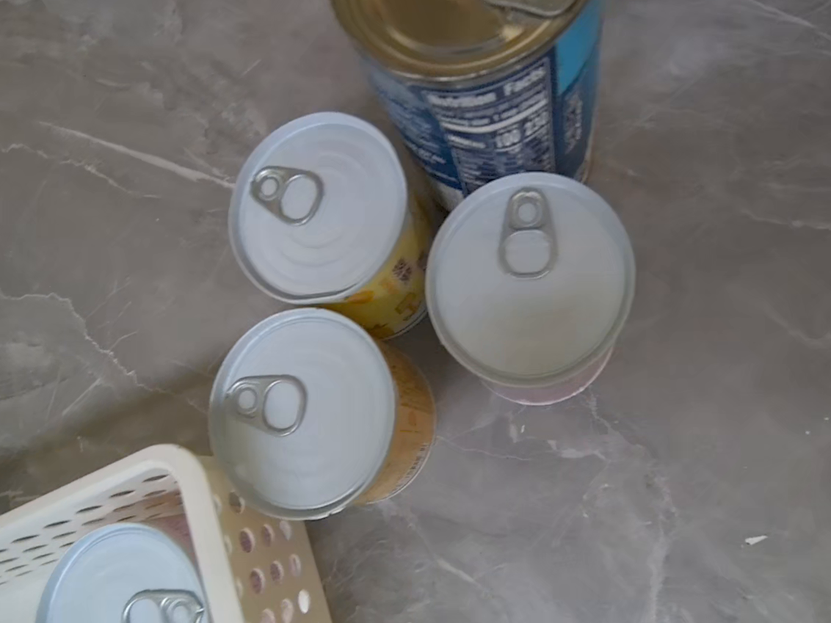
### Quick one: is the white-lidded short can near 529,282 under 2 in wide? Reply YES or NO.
NO

